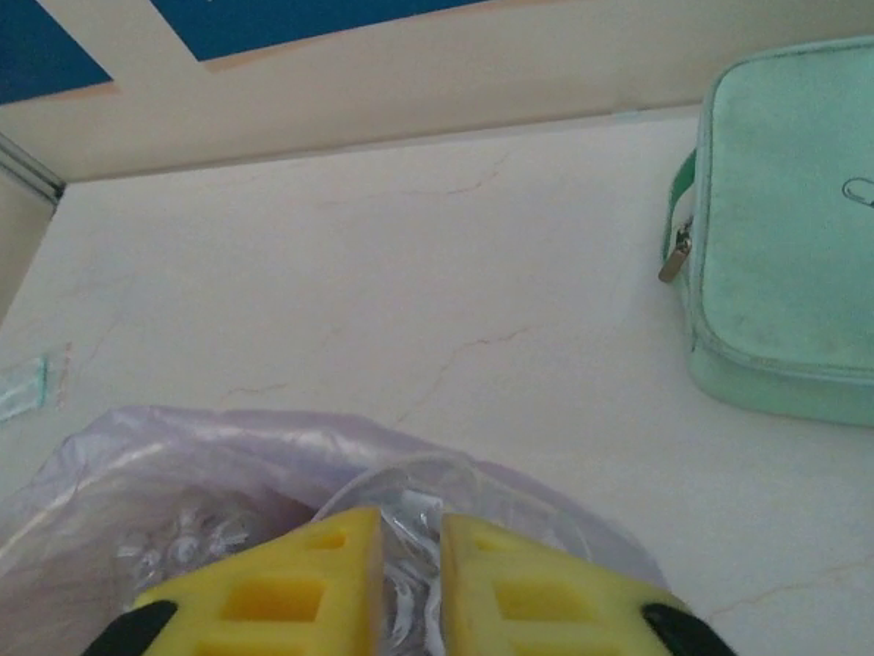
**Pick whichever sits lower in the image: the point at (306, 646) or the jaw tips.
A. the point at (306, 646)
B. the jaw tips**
A. the point at (306, 646)

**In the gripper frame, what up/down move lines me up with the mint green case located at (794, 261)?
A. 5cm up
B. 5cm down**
B. 5cm down

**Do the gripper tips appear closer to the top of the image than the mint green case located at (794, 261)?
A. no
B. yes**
A. no

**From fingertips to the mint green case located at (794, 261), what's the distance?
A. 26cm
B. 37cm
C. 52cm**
B. 37cm

